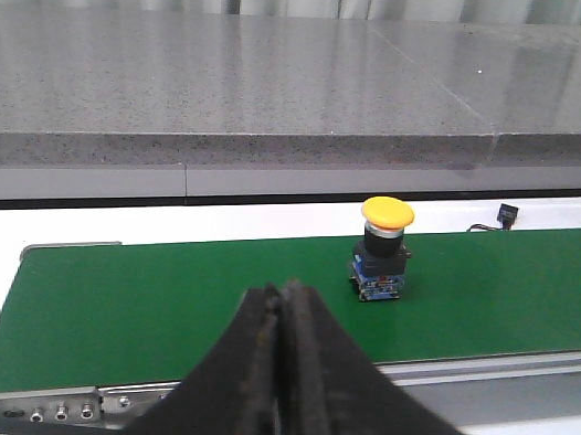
| the spot at (250, 264) depth from viewpoint | 451 mm |
| closest to lens, the spot at (392, 389) or the spot at (284, 3) | The spot at (392, 389) |
| spatial distance the spot at (150, 204) to the spot at (304, 116) | 218 mm |
| distance from camera to the spot at (150, 204) | 658 mm |
| the spot at (304, 116) minus the spot at (198, 285) depth | 249 mm |
| depth reading for the spot at (390, 105) | 729 mm |
